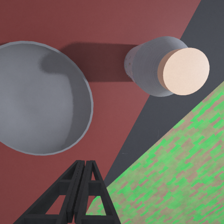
The camera's distance to the spot at (140, 107) comes out to 26.8 centimetres.
The camera's distance to the bowl @ (42, 99) comes out to 25.6 centimetres.
The camera's distance to the spot at (44, 52) comes out to 21.5 centimetres.
The camera's distance to the bottle @ (171, 69) comes out to 10.3 centimetres.
The camera's distance to the spot at (134, 158) comes out to 30.0 centimetres.
The camera's distance to the spot at (53, 26) comes out to 22.7 centimetres.
